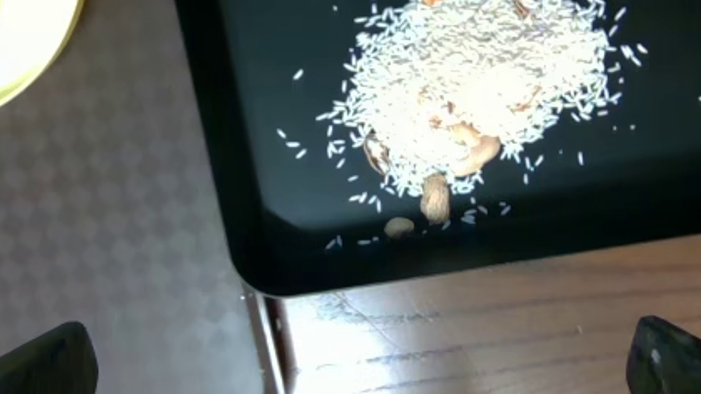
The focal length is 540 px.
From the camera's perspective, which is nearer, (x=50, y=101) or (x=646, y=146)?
(x=646, y=146)

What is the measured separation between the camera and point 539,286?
297 millimetres

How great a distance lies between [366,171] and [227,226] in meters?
0.077

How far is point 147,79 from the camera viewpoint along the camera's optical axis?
29.1cm

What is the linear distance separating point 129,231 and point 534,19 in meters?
0.247

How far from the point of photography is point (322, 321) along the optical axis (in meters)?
0.311

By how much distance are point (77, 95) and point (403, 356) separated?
0.763 feet

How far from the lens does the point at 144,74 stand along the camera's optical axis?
290 mm

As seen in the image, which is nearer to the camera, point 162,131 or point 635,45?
point 635,45

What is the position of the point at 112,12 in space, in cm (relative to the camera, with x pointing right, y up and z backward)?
(-12.8, 9.9, -28.5)

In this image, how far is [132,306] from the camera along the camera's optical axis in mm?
317

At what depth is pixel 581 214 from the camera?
284mm

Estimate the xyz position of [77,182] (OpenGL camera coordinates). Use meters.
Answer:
(-0.154, 0.008, -0.305)

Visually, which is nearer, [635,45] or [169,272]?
[635,45]

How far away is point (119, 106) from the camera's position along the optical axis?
0.295 m

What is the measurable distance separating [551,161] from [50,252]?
0.286 metres

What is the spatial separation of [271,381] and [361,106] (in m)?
0.165

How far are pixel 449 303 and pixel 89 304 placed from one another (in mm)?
209

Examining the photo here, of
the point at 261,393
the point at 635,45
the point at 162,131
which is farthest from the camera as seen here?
the point at 261,393

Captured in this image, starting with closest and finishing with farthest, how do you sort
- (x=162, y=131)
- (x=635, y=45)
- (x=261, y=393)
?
(x=635, y=45) → (x=162, y=131) → (x=261, y=393)

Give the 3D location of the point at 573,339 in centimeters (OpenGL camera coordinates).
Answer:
(12.3, -7.8, -30.1)

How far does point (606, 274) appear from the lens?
292 mm

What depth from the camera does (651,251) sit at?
288mm
